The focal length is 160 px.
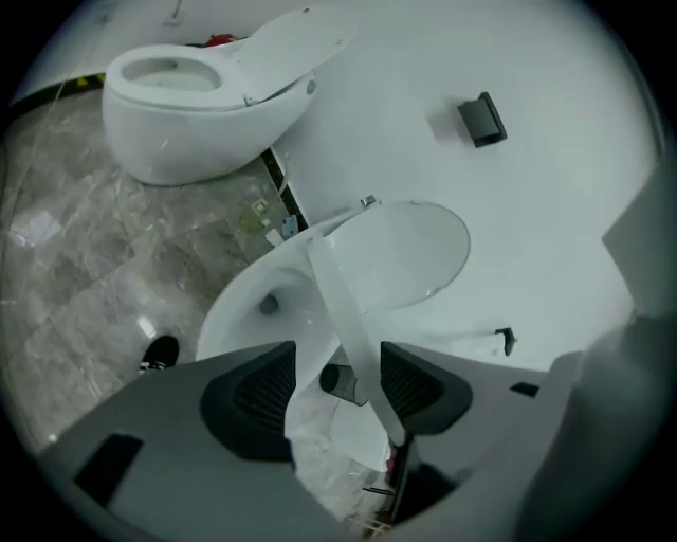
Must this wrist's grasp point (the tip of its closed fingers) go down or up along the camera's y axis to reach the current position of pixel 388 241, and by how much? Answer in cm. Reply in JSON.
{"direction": "up", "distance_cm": 13.5}

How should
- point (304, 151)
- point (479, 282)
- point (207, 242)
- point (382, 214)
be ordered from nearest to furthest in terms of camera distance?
point (382, 214) < point (207, 242) < point (479, 282) < point (304, 151)

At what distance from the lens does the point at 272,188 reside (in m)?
0.873

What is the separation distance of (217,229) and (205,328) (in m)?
0.544

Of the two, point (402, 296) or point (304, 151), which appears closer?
point (402, 296)

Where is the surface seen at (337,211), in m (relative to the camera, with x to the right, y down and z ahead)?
(0.003, -0.304, 0.813)

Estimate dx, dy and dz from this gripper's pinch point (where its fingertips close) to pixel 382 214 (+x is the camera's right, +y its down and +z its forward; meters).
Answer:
(0.121, -0.209, 0.324)

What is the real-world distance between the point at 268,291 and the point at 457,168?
87.2 centimetres

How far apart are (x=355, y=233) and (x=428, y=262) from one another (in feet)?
0.813

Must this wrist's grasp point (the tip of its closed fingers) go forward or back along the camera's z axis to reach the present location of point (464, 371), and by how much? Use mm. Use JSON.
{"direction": "back", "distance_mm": 59}

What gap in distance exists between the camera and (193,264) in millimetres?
489

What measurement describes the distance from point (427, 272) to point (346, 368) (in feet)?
2.511

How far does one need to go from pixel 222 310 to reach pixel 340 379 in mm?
880

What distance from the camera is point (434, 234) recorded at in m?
0.421

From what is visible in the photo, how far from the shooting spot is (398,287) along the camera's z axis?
1.709 ft

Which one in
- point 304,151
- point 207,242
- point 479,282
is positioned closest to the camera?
point 207,242

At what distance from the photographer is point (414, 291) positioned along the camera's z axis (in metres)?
0.508

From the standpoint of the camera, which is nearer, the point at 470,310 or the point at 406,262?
the point at 406,262

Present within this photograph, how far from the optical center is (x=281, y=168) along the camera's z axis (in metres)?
0.821

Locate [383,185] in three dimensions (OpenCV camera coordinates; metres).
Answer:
(0.207, -0.372, 0.653)

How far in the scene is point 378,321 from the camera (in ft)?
3.481

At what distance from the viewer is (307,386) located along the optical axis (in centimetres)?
79.7

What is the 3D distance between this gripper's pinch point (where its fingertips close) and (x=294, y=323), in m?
0.500

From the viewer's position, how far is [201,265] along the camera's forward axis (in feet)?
1.691

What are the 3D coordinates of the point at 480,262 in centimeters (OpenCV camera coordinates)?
(67.3, -3.1, 59.9)

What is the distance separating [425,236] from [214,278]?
30.73 inches
